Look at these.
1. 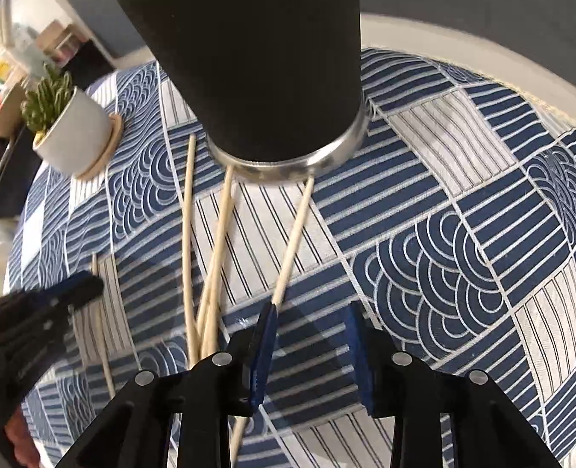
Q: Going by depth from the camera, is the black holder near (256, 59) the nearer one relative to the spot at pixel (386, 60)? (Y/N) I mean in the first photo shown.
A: Y
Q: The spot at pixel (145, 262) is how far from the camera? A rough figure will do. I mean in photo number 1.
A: Roughly 16 cm.
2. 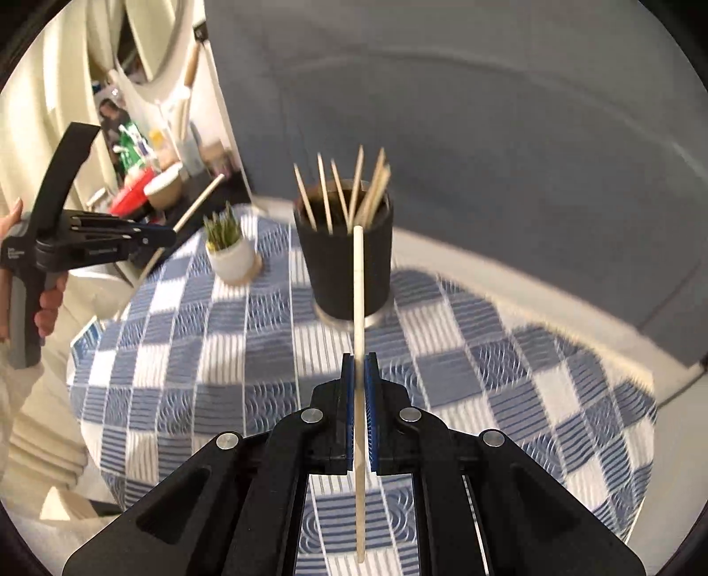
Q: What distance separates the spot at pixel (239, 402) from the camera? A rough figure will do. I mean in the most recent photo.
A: The spot at pixel (239, 402) sits about 30 cm away.
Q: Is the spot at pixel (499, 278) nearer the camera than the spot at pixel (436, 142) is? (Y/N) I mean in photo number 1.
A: Y
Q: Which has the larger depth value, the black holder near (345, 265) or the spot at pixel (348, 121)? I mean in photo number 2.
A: The farther one is the spot at pixel (348, 121).
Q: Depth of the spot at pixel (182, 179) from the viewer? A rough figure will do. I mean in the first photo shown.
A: Approximately 17 cm.
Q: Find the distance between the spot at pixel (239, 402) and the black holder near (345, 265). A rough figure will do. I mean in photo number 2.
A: It comes to 21 cm.
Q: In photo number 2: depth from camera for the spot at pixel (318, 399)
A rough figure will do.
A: That's 9 cm.
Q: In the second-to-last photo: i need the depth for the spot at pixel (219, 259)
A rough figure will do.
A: Maybe 14 cm.
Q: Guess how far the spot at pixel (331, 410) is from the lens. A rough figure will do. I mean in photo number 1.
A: It's 11 cm away.
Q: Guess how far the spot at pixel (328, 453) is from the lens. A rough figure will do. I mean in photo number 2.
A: Close to 6 cm.
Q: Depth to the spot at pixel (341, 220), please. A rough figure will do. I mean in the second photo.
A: Depth: 32 cm.
